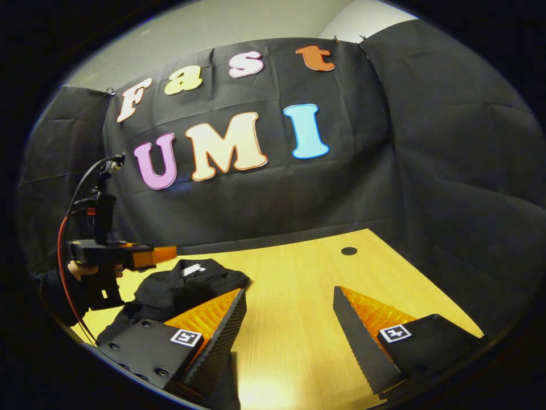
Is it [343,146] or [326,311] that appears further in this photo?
[343,146]

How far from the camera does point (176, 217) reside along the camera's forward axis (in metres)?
0.889

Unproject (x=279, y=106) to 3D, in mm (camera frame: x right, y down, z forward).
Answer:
(23, -524, 763)

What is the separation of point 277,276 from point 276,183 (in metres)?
0.482

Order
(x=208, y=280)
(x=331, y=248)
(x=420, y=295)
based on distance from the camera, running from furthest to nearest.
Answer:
(x=331, y=248), (x=208, y=280), (x=420, y=295)

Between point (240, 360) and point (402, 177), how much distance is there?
101.8cm

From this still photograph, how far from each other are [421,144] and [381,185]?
317 millimetres

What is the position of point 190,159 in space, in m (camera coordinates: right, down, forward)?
(-0.401, -0.261, 0.828)

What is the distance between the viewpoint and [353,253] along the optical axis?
0.537 m

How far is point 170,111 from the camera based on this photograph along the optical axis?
0.774 m

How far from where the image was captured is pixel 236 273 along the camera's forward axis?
1.737 ft

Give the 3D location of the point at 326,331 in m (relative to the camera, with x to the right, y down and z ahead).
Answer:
(0.096, 0.259, 0.258)

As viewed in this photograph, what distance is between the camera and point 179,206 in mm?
877

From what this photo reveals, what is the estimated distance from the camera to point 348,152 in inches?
30.80

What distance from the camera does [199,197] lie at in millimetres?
866

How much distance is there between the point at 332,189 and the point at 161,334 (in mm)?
855

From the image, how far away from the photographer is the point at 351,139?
767 millimetres

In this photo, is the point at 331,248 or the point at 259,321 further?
the point at 331,248

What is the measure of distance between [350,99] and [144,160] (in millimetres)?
1111

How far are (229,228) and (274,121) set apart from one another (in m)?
0.610

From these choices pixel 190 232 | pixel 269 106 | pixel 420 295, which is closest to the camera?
pixel 420 295

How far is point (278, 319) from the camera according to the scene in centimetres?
31.5

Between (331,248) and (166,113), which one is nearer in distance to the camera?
(331,248)
